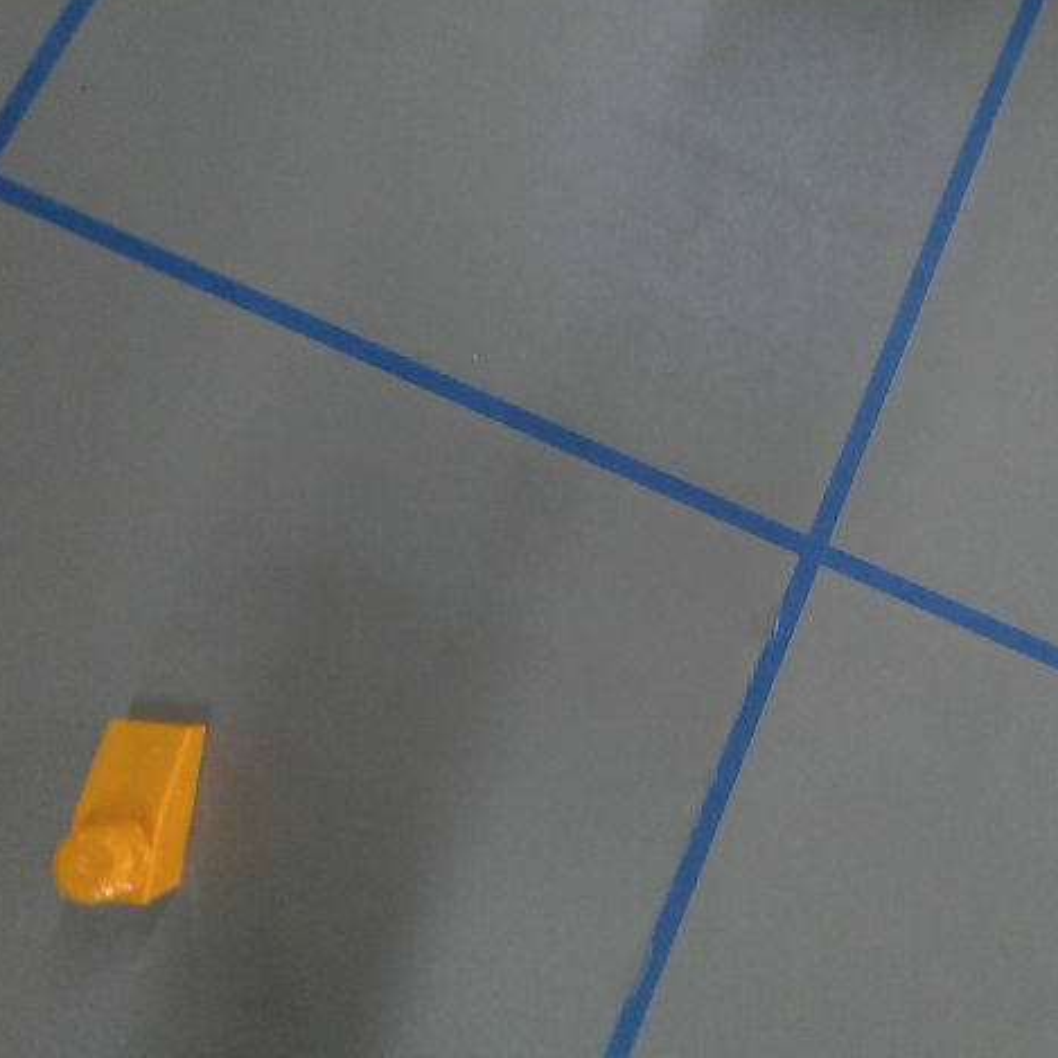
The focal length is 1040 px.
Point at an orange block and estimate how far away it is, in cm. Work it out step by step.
Position in the image: (120, 856)
Opposite edges: (112, 901), (143, 723)
Size in pixels = √((143 - 112)² + (901 - 723)²) = 181 px
Physical size ≈ 6.8 cm
Depth = focal length · physical size / size in pixels = 1040 · 6.8 / 181 = 39.1 cm
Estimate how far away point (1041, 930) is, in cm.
46.0
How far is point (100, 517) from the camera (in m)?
0.434
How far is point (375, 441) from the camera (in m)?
0.454
